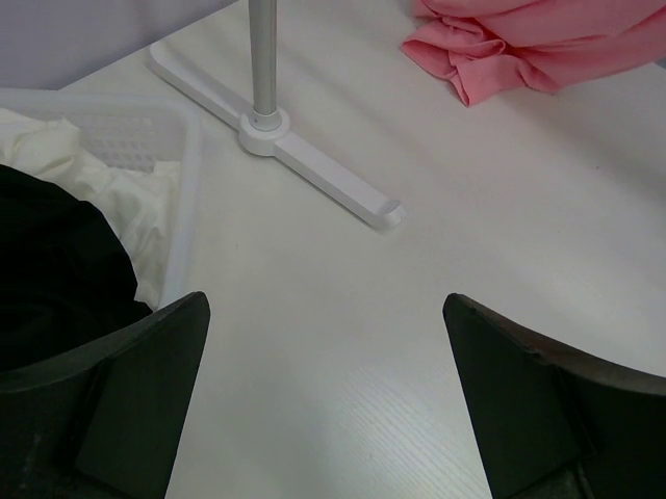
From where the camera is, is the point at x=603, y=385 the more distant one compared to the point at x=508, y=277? no
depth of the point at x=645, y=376 7.7 cm
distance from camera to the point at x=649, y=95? 55.6 cm
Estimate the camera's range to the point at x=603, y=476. 6.7 cm
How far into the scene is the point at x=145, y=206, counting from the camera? 32.9 cm
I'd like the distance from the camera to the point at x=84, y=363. 8.2 cm
